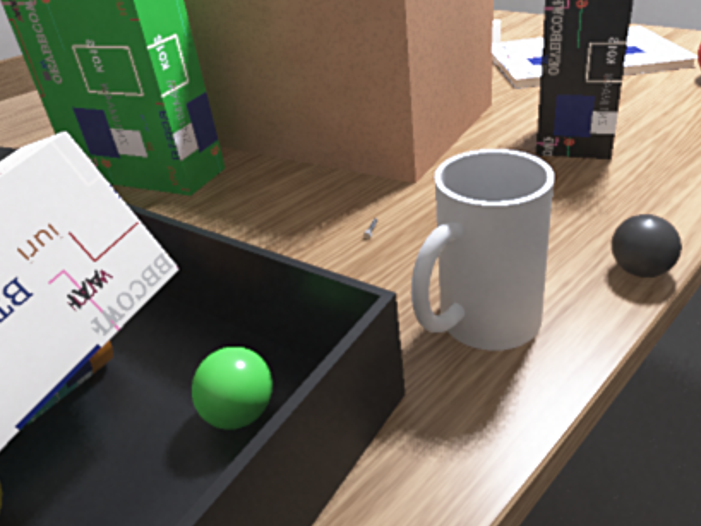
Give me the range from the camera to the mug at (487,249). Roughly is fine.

About 32 cm.

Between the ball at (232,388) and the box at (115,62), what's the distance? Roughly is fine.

About 34 cm.

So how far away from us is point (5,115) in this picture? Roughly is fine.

About 82 cm.

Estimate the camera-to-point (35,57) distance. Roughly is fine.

About 54 cm.

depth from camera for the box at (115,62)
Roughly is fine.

About 50 cm.

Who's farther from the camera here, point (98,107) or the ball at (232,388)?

Point (98,107).

